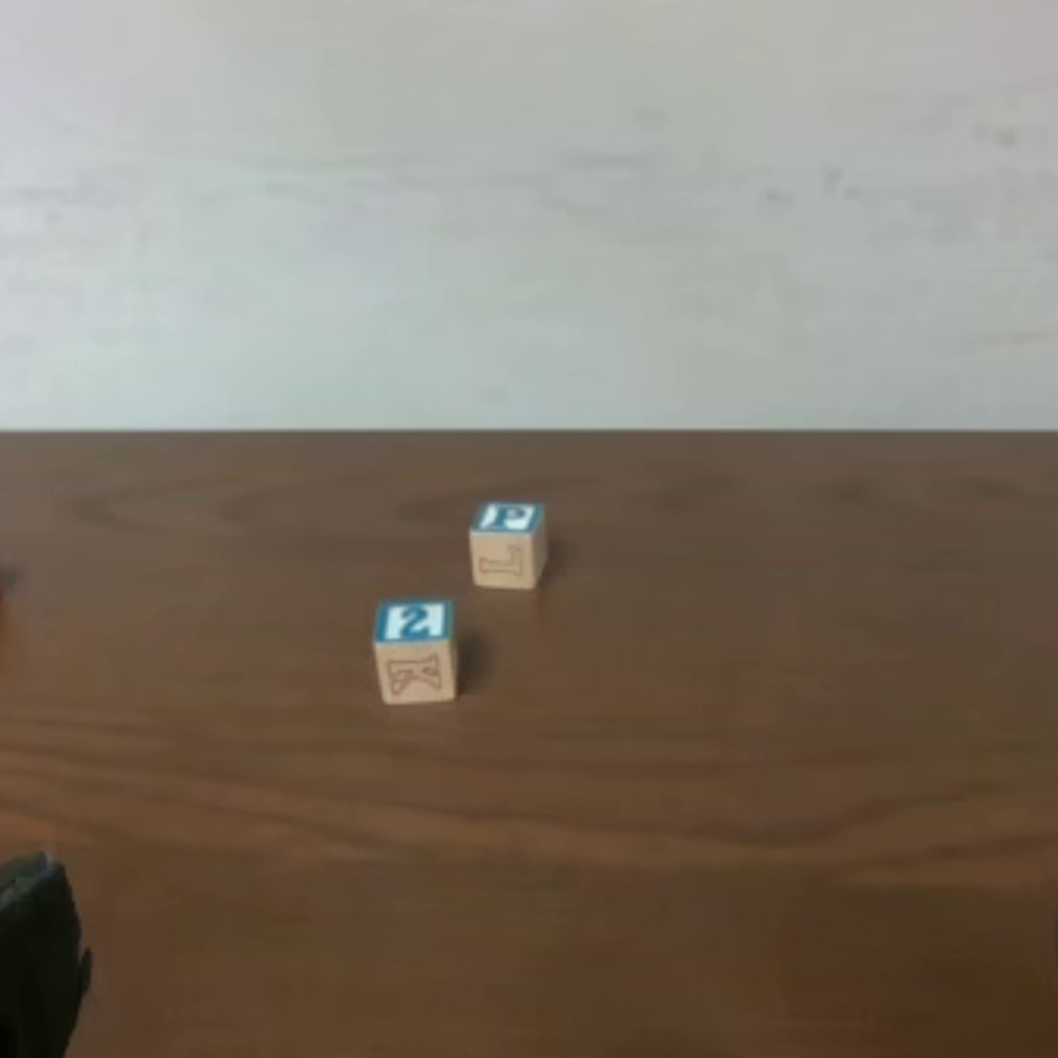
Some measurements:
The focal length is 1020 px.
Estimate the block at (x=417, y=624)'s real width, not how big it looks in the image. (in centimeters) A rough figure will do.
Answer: about 3 cm
